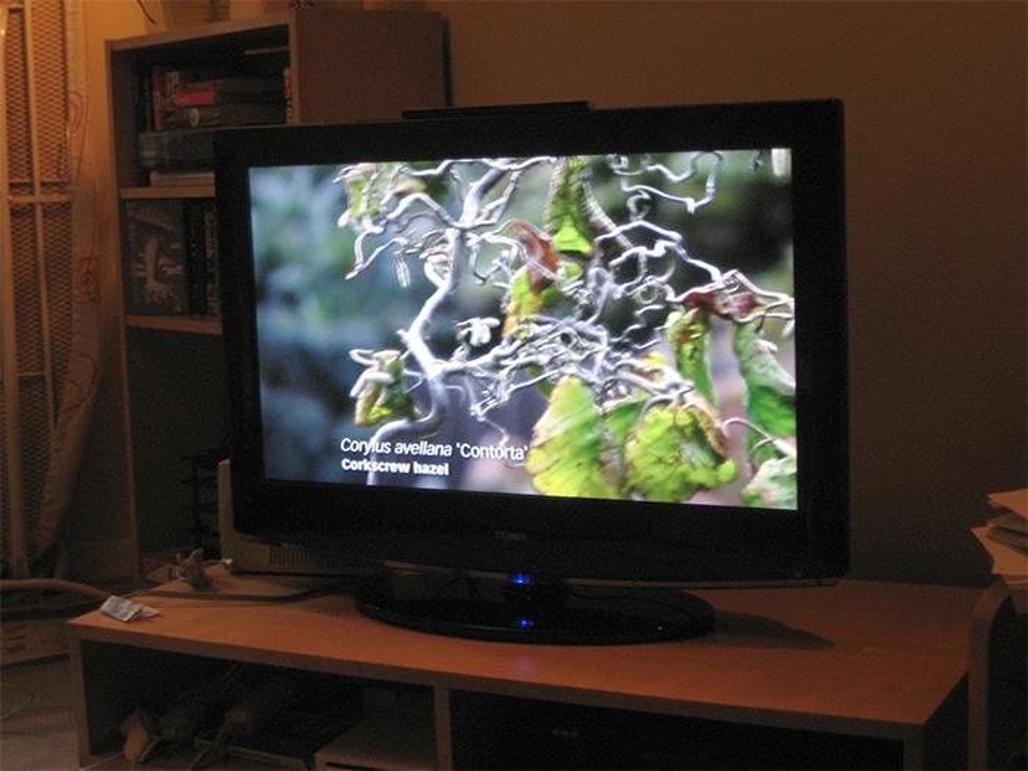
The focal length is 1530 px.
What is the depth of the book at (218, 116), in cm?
288.7
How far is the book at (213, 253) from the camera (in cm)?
295.7
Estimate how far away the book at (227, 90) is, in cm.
288.3
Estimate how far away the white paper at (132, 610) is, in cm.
229.9
